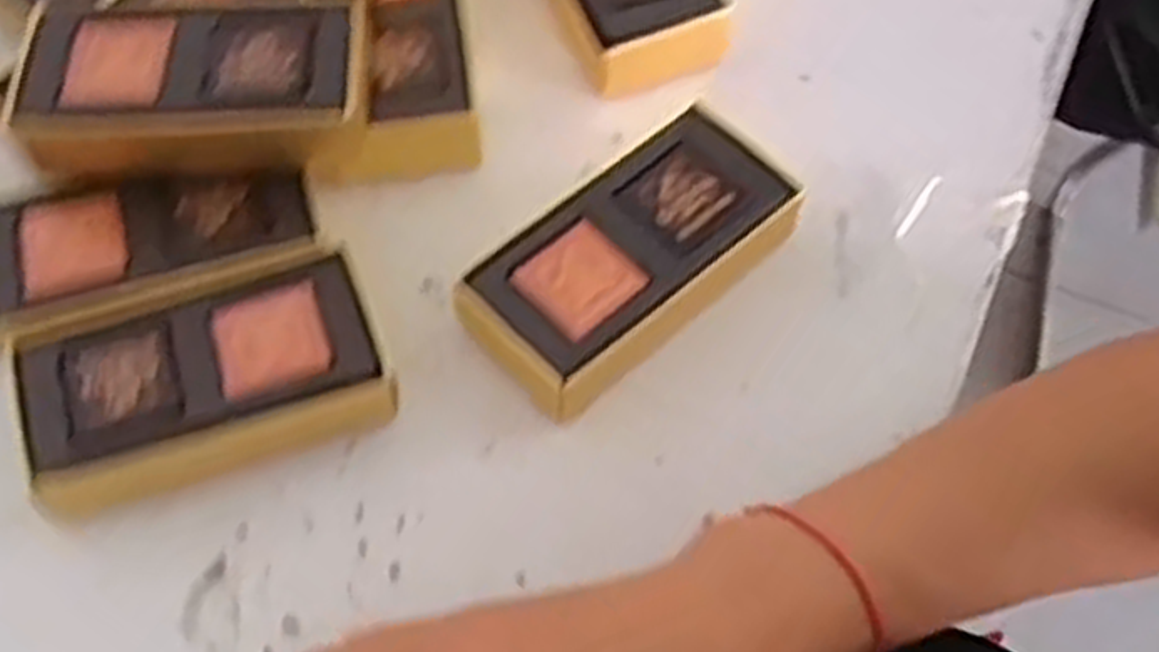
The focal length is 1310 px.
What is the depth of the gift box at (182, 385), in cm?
42.7
